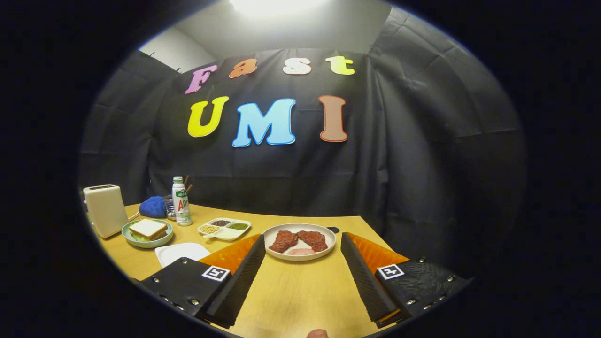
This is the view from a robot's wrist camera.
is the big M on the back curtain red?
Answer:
no, it's light blue
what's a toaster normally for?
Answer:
It browns slices of bread with heat.
Check: pixel (200,241) nearer than 80 centimetres to camera? Reply YES or NO.
Answer:
YES
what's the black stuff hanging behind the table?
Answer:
a cloth backdrop or curtain
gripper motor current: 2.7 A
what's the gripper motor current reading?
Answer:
2.7 A
pixel (236,173) or pixel (350,221) nearer to camera
Answer:
pixel (350,221)
Camera-to-green cap at (178,179) range? A rough figure will do. Say it as you would aloud.
Answer:
forty-one centimetres
